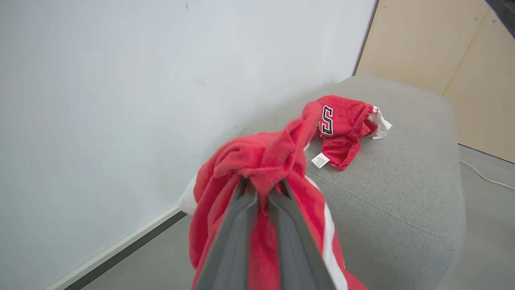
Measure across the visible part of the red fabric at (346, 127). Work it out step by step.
Physical size ≈ 14.7 cm
Endpoints: (345, 98), (348, 165)
Size in pixels = √((348 − 345)² + (165 − 98)²) = 67 px
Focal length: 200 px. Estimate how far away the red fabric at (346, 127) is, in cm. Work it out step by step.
Depth = focal length × physical size / size in pixels = 200 × 14.7 / 67 = 43.9 cm
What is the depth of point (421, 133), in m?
0.530
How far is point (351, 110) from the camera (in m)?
0.421
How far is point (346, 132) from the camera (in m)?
0.407
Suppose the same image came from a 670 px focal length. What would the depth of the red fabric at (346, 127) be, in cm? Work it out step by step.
Depth = focal length × physical size / size in pixels = 670 × 14.7 / 67 = 147.0 cm
